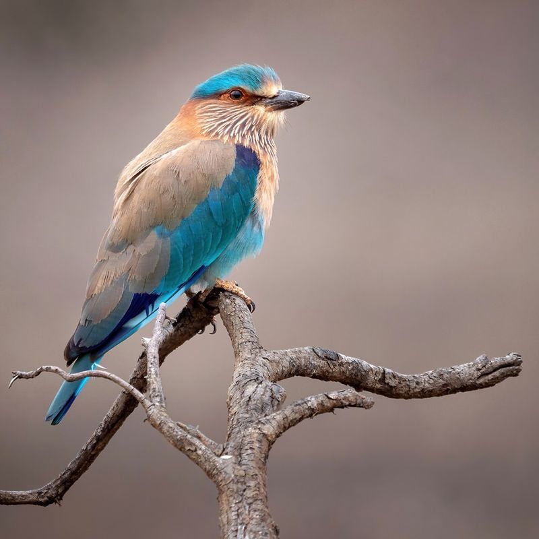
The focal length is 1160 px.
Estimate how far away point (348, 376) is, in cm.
65.3
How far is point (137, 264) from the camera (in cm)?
76.5
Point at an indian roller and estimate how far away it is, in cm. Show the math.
Pixel: (182, 212)
Edge pixels: (48, 420), (274, 72)
Size in the image = √((274 - 48)² + (420 - 72)²) = 415 px
True size ≈ 28.0 cm
Depth = focal length × true size / size in the image = 1160 × 28.0 / 415 = 78.3 cm
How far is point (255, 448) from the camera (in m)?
0.541
